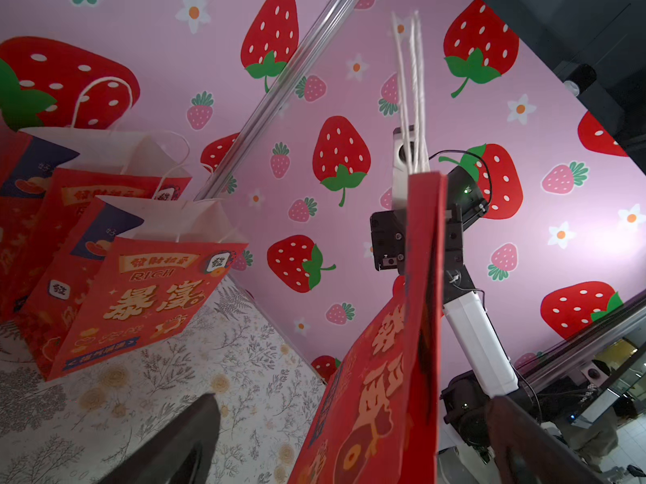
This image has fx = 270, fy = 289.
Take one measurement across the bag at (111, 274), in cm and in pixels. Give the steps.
Real size ≈ 26.0 cm
Edge pixels: (67, 239), (182, 330)
Size in pixels = √((182 − 67)² + (330 − 239)²) = 147 px
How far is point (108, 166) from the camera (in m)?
0.39
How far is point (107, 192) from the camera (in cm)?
39.1
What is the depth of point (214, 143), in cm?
72.1
